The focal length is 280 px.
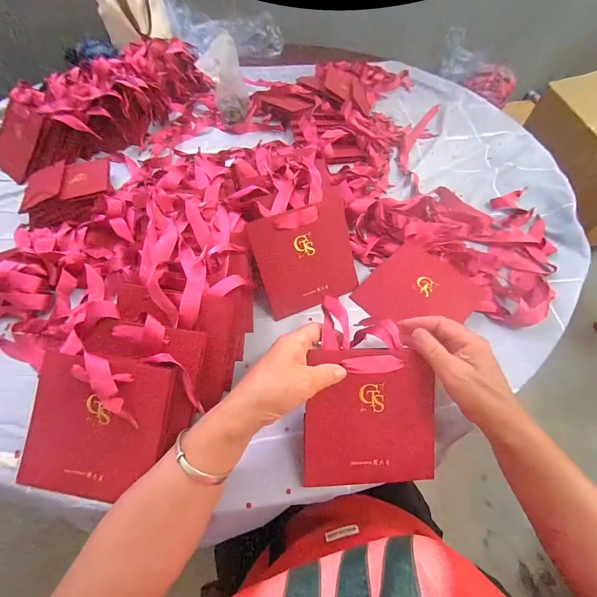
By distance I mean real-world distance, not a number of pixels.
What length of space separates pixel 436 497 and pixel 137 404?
1121 millimetres

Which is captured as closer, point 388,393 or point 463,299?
point 388,393

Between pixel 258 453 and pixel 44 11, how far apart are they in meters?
1.78

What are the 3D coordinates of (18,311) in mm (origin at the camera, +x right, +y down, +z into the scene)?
(-390, 18, 386)

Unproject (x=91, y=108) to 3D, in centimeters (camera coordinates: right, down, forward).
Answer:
(-43.8, -40.3, 58.8)

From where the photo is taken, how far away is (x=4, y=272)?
15.05 inches

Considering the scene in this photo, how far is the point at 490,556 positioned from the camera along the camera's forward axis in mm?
882

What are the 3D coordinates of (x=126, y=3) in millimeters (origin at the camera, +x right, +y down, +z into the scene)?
(-496, -852, 803)

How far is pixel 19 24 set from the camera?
1.08m

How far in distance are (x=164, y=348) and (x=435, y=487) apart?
1115mm

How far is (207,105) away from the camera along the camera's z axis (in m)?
0.79

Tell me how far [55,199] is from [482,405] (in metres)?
0.69

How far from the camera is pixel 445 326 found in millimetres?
299

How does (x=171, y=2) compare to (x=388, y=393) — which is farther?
(x=171, y=2)

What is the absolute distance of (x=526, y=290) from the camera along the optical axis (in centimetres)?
41.5

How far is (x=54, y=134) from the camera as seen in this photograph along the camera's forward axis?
57.5cm

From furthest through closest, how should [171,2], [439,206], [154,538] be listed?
[171,2] > [439,206] > [154,538]

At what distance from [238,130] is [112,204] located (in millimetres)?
397

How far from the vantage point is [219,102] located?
0.66 metres

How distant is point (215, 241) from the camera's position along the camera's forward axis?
36.6 cm

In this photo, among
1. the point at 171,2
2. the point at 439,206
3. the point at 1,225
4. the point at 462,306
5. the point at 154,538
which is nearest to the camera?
the point at 154,538
